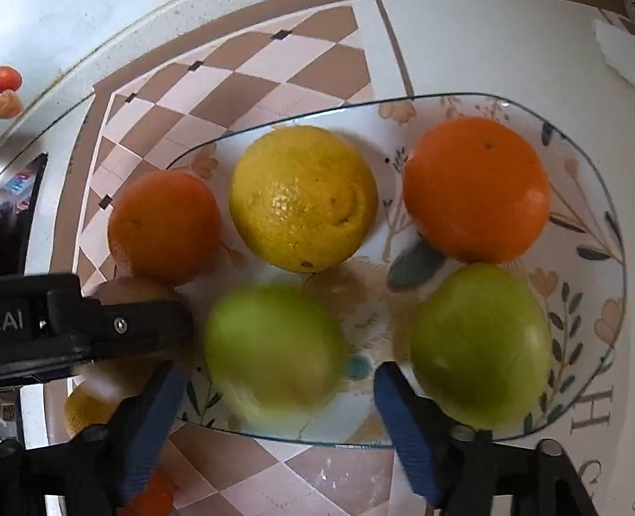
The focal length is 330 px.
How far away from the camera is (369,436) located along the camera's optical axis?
123 mm

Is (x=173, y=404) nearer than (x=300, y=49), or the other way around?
(x=173, y=404)

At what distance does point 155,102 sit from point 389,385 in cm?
29.5

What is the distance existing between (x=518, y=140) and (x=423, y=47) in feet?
0.413

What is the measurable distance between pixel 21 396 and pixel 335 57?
1.533 feet

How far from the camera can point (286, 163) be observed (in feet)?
0.379

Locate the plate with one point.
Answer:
[601,216]

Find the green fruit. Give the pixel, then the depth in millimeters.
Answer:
[274, 345], 109 millimeters

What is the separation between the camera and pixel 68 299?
6.1 centimetres

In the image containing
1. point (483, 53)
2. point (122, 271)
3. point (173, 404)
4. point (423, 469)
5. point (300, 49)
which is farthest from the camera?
point (300, 49)

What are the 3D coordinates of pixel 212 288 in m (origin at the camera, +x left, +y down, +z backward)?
(0.060, 0.017, -0.182)

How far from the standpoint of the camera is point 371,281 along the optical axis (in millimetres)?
157

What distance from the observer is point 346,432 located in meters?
0.127

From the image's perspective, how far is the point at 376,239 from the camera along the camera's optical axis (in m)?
0.161

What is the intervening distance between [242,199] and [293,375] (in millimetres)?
68

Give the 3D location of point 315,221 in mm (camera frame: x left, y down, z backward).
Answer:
(1, -13, -117)

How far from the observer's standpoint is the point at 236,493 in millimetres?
157

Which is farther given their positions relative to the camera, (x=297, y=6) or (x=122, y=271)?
(x=297, y=6)

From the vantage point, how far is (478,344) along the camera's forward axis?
0.092 meters
